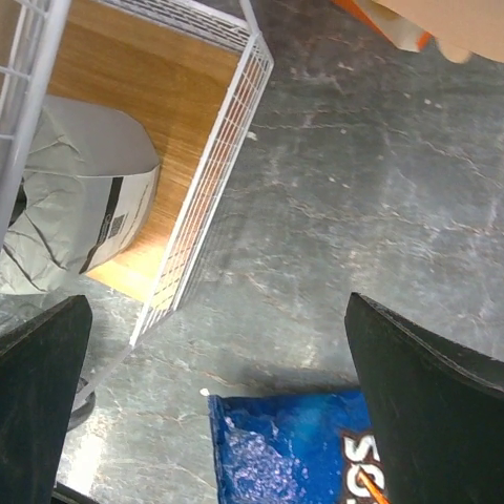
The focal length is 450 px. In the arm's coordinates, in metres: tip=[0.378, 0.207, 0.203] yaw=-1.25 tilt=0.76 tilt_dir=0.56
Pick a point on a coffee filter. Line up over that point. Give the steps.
Coffee filter: pixel (473, 26)
Spot straight below the gripper: (275, 239)
Error right in the picture ≈ 0.107 m
Error up in the picture ≈ 0.118 m
Picture right, in the arm's axes = (cos(yaw), sin(yaw)) = (cos(-1.25), sin(-1.25)) = (0.315, -0.949)
Picture up, in the arm's axes = (-sin(yaw), cos(yaw)) = (0.949, 0.315)
Move = error right × picture right + error up × picture up = 0.107 × (0.315, -0.949) + 0.118 × (0.949, 0.315) = (0.146, -0.064) m
New position = tip + move = (0.378, 0.207) + (0.146, -0.064) = (0.524, 0.143) m
Length of the move = √(0.146² + (-0.064)²) = 0.159 m
Lined up before moving (within 0.02 m)? 0.159 ≥ 0.02, so no
